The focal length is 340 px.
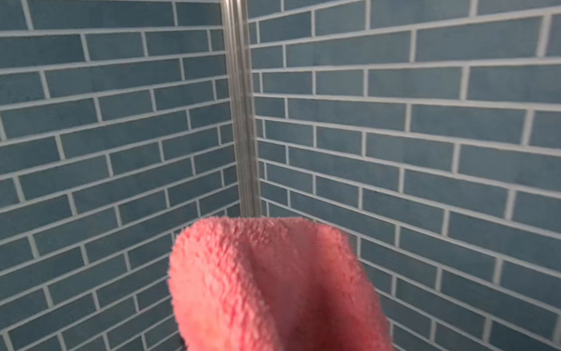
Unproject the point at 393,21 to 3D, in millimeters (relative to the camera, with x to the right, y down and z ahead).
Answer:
(138, -181, 451)

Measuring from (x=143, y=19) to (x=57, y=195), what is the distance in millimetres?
284

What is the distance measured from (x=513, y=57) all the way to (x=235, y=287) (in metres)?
0.418

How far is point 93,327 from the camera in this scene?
1.763ft

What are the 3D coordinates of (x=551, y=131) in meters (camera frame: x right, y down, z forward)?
(0.267, -0.041, 0.377)

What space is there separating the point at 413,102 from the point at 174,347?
0.607 metres

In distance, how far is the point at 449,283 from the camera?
49.4cm

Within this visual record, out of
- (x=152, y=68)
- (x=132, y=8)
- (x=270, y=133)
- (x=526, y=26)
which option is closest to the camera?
(x=526, y=26)

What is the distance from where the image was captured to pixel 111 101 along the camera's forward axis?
0.497 metres

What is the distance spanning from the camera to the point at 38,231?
1.477 feet

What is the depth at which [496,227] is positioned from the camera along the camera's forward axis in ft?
1.430

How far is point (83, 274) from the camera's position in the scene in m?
0.510

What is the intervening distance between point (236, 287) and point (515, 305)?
485 millimetres

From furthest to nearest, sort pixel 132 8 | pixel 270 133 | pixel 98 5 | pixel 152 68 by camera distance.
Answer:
pixel 270 133 > pixel 152 68 > pixel 132 8 > pixel 98 5

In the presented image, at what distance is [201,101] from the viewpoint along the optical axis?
2.021 ft

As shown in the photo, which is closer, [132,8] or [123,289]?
[132,8]

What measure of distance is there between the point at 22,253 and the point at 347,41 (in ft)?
1.788

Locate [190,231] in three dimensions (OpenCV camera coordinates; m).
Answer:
(-0.022, 0.013, 0.079)

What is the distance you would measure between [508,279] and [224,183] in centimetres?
47.0

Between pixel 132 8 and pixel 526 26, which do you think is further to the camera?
pixel 132 8

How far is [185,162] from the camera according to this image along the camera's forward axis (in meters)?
0.614

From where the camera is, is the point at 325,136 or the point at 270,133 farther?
the point at 270,133

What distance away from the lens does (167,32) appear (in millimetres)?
543
